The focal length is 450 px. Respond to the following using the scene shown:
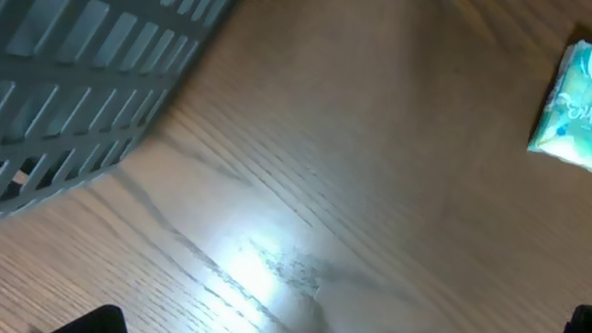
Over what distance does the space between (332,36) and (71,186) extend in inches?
7.52

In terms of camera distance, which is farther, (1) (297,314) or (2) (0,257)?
(2) (0,257)

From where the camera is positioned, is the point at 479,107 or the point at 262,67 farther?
the point at 262,67

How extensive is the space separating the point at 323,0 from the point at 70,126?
0.184m

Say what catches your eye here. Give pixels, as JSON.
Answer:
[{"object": "grey mesh basket", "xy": [48, 62]}]

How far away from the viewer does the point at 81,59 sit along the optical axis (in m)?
0.195

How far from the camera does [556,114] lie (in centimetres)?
27.3

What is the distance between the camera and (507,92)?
301 millimetres

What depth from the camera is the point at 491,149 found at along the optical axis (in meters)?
0.306

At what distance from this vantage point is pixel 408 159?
31.6 centimetres

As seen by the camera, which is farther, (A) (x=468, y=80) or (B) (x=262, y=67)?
(B) (x=262, y=67)

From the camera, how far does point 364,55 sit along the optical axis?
1.035ft

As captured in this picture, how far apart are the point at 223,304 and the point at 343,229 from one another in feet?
0.356

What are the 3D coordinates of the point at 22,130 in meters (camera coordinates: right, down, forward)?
(-0.108, -0.014, 0.191)

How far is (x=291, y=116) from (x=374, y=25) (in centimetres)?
8.6

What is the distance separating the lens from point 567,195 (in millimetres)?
300

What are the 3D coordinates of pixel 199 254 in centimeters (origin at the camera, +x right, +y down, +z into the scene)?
(-7.1, 6.6, 34.7)

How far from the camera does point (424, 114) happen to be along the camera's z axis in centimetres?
31.2
